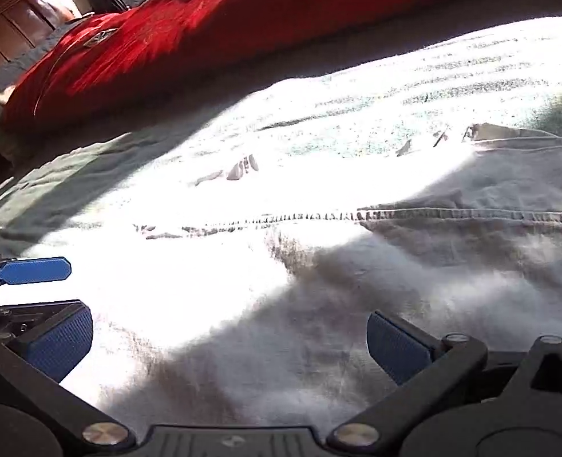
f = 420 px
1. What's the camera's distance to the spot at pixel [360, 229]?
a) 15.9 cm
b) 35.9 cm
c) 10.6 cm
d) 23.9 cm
d)
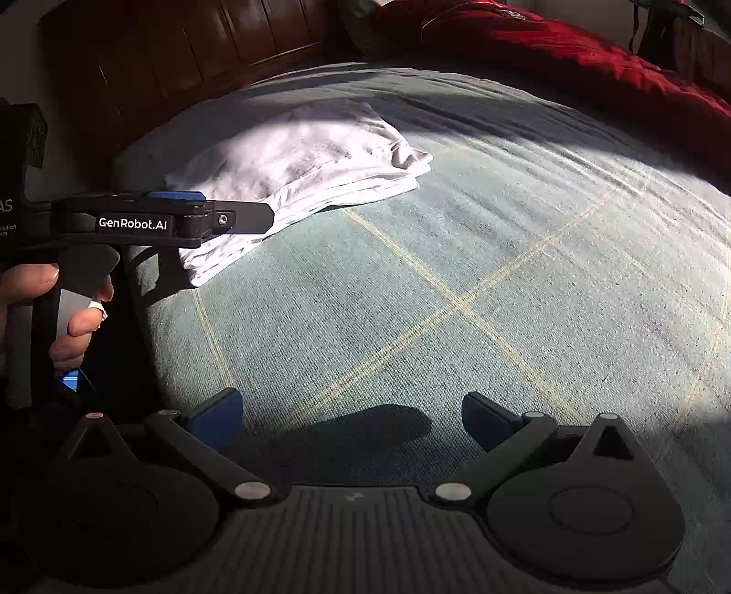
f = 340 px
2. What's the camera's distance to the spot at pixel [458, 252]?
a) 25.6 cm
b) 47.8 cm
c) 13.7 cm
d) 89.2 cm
a)
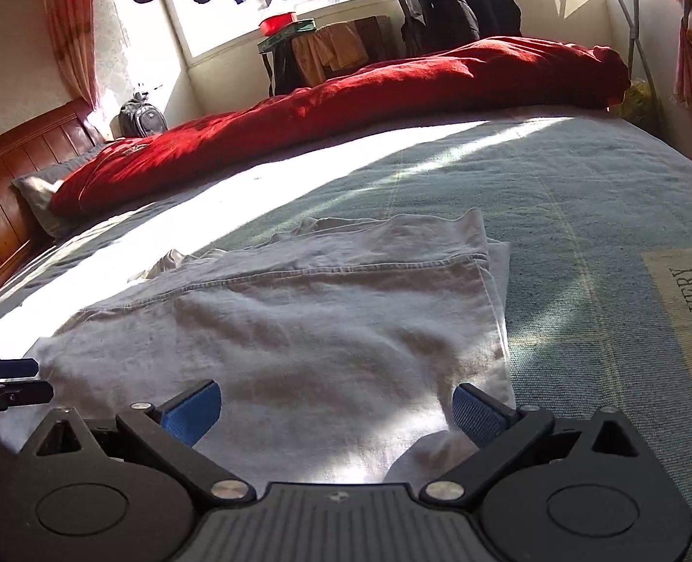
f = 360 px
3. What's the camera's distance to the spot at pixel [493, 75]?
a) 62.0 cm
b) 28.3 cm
a)
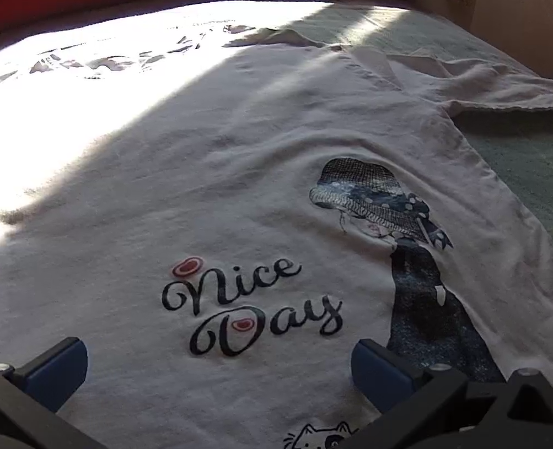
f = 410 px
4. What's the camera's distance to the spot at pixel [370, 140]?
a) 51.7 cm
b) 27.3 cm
b)
